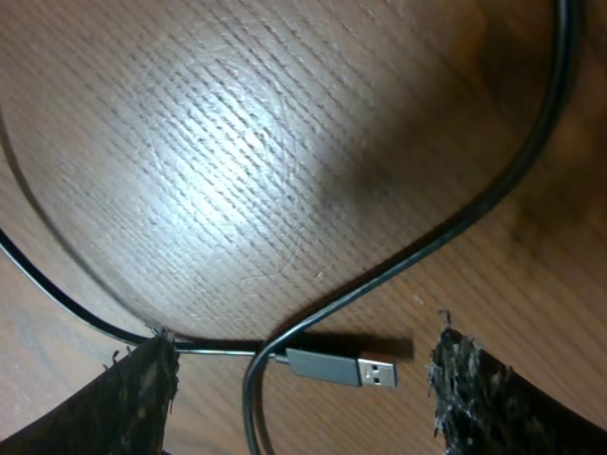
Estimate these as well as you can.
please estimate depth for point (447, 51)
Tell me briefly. 98 mm from the camera.
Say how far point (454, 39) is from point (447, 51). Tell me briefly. Around 3 mm.
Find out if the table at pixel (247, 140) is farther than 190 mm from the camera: no
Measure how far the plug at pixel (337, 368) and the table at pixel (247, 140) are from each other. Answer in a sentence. It comes to 85 mm.
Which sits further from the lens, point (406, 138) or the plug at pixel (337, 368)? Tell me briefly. Looks like the plug at pixel (337, 368).
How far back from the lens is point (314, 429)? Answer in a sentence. It's 181 mm away.
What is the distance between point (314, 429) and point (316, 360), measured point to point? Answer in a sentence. It comes to 52 mm.
